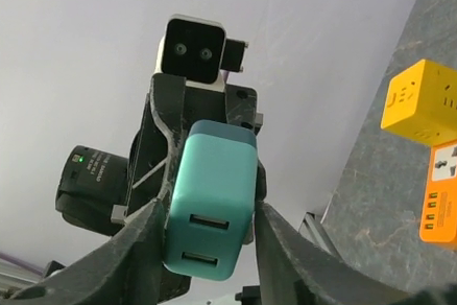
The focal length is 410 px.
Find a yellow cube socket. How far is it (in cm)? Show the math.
Pixel: (430, 103)
Edges: (418, 142), (444, 66)
Apparent size = sqrt((444 - 418)**2 + (142 - 66)**2) = 80 px
Real size ~ 7.7 cm
Distance from the camera = focal length * real size / apparent size = 410 * 7.7 / 80 = 39.5 cm
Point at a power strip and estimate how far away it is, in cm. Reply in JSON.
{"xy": [455, 209], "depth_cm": 36.6}
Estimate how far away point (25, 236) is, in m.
0.791
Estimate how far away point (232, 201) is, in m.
0.127
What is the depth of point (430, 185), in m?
0.410
